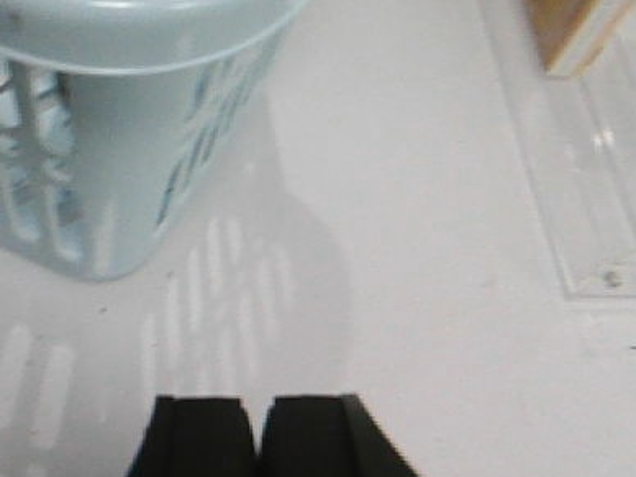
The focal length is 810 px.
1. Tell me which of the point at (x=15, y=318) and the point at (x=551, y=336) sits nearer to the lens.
point at (x=15, y=318)
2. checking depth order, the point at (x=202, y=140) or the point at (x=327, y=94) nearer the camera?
point at (x=202, y=140)
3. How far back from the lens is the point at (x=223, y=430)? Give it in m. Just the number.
0.103
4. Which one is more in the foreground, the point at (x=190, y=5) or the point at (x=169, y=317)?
point at (x=190, y=5)
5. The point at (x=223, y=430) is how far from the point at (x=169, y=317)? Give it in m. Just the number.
0.245
